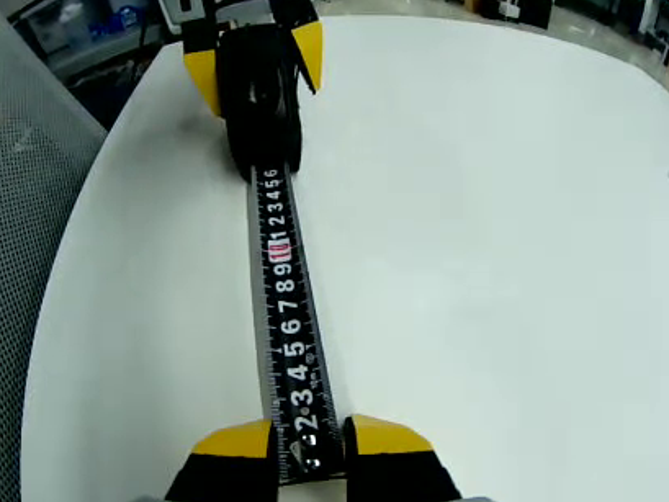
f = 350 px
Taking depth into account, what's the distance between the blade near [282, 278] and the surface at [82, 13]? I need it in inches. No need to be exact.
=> about 47in
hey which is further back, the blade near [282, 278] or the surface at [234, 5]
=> the surface at [234, 5]
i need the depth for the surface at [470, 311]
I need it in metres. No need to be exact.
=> about 0.16m
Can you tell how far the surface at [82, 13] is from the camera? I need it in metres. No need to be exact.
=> about 0.68m
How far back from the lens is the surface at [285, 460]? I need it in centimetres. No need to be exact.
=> about 10cm
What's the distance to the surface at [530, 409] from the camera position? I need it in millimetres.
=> about 125mm
